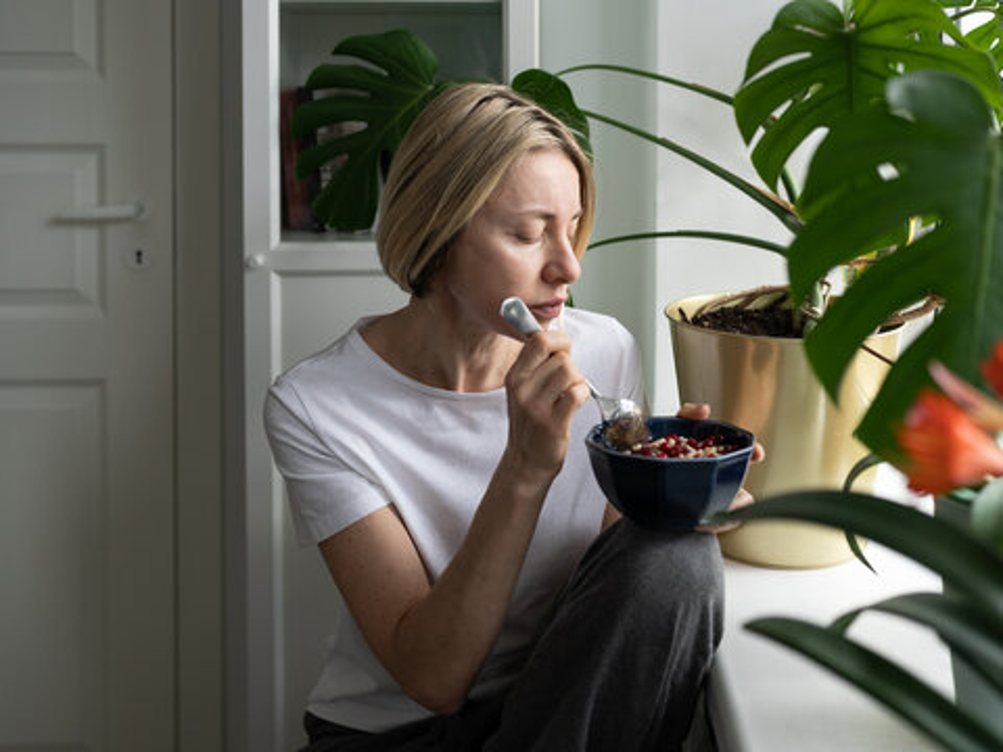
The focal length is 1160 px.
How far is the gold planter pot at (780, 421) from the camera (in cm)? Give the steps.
Edge pixels: (762, 289), (762, 567)
Actual size: about 32.4 cm
Size in the image = 567 - 289 = 278 px
Distance = focal length * actual size / size in the image = 1160 * 32.4 / 278 = 135.2 cm
